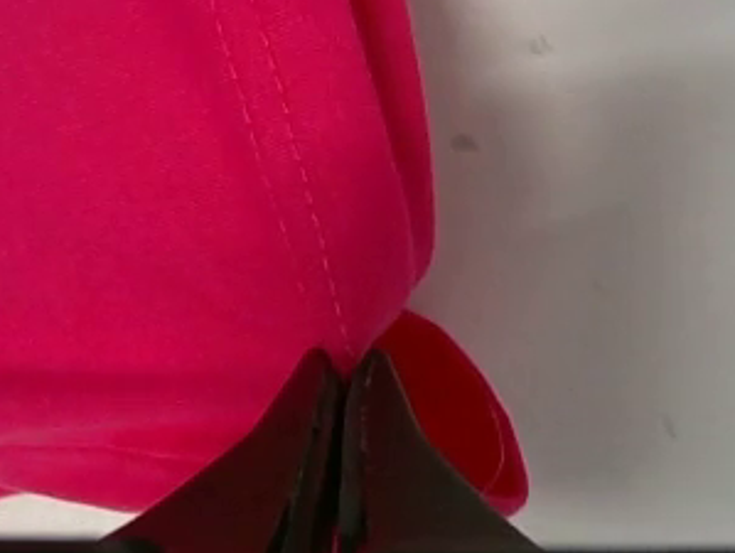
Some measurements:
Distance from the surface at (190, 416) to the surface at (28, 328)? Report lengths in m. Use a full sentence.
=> The estimated distance from the surface at (190, 416) to the surface at (28, 328) is 0.038 meters.
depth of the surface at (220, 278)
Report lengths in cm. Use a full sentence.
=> Looking through the camera, the surface at (220, 278) is about 18.8 centimeters away.
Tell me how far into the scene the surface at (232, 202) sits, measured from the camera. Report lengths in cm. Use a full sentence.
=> From where the picture was taken, the surface at (232, 202) is about 18.2 centimeters away.
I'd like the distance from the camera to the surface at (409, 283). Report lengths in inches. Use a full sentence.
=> From the lens, the surface at (409, 283) is about 7.0 inches away.
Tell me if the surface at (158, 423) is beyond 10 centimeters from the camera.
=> Yes.
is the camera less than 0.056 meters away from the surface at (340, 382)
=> No.
